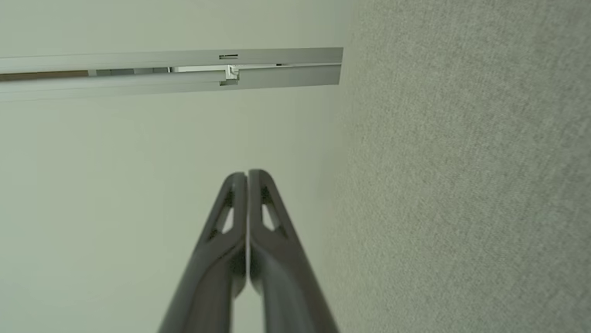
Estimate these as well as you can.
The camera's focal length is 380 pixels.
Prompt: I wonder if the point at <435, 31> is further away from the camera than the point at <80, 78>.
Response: no

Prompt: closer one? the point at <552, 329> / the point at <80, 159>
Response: Pretty sure it's the point at <552, 329>.

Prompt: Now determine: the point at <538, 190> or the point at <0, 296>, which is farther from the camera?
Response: the point at <0, 296>

